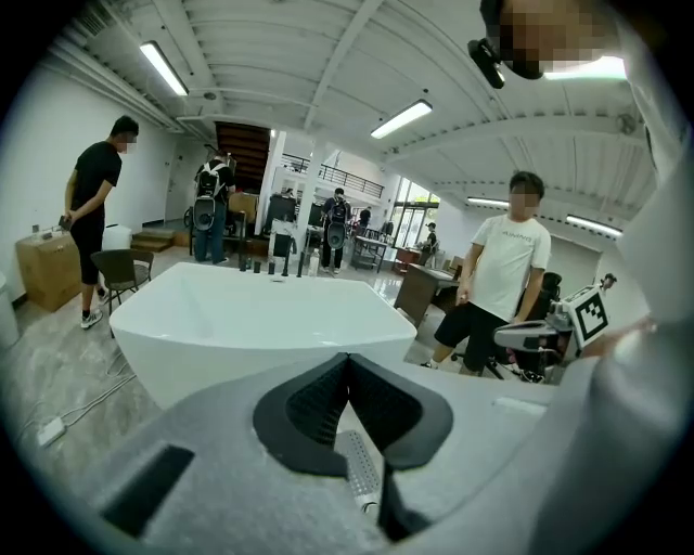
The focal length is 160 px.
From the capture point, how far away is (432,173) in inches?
148.17

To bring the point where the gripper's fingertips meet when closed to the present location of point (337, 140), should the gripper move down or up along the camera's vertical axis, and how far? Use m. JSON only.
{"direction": "up", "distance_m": 2.988}

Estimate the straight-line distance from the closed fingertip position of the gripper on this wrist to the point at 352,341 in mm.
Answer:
604

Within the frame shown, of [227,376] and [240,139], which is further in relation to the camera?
[240,139]

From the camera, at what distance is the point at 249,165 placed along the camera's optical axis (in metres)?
3.412

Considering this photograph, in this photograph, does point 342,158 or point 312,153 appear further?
point 342,158

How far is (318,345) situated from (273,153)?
3959 millimetres

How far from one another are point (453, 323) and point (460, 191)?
4466 millimetres

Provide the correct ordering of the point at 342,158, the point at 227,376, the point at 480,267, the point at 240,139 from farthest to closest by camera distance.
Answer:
the point at 342,158
the point at 240,139
the point at 480,267
the point at 227,376

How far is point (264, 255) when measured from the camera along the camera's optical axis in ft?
10.506

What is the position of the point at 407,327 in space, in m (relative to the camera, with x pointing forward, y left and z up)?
(0.863, -0.335, -0.303)

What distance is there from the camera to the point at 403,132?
2399mm

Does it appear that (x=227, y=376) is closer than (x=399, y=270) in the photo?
Yes

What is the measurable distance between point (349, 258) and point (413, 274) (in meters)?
2.652

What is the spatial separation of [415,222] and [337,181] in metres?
2.798

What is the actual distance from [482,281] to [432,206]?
5.148m

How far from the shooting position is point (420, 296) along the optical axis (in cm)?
175.5

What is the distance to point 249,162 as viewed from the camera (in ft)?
10.972

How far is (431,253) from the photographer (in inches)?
168.93

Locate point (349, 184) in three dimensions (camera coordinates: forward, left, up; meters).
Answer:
(4.614, -0.071, 2.722)

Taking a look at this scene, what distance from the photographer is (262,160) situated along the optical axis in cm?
343.2

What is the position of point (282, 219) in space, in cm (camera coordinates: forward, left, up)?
(326.4, 138.6, 116.8)

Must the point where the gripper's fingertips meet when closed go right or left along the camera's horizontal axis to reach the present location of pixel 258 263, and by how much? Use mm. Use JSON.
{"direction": "left", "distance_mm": 642}

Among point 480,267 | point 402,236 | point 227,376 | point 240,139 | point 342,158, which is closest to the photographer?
point 227,376

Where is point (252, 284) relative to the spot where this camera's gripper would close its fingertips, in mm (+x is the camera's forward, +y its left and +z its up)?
(846, 615, -14)

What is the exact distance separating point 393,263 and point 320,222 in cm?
237.8

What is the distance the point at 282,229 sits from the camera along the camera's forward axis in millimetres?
2843
